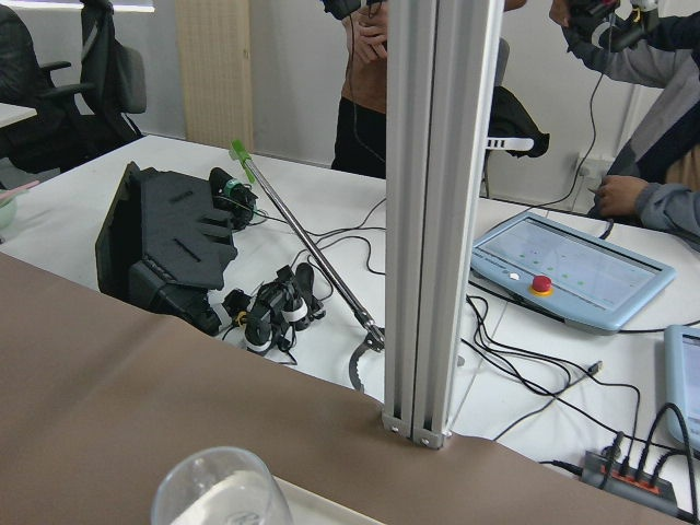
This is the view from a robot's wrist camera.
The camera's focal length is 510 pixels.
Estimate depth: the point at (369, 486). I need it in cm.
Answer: 47.5 centimetres
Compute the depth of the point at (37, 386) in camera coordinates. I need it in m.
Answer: 0.596 metres
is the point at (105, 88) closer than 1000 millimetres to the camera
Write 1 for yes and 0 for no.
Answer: 0
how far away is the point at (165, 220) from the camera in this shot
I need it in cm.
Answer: 80.4 centimetres
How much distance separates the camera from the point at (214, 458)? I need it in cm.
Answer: 28.9 centimetres
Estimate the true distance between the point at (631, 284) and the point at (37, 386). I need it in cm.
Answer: 86.3 centimetres
